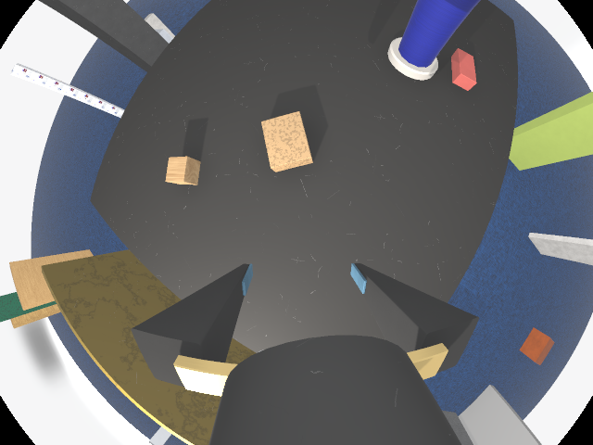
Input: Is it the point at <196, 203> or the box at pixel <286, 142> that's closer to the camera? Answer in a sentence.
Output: It looks like the box at pixel <286, 142> is nearer.
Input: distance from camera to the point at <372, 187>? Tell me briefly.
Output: Approximately 11.0 inches.
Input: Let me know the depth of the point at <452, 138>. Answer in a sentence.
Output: That's 10.1 inches.
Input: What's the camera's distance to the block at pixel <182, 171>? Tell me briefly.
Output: About 10.8 inches.
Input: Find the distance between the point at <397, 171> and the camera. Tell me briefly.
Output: Estimated at 10.7 inches.
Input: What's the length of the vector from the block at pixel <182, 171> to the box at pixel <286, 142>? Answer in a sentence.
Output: I'd say 6.1 inches.
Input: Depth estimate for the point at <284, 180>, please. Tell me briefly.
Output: Approximately 11.6 inches.
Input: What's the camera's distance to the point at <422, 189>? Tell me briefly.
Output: Around 10.6 inches.
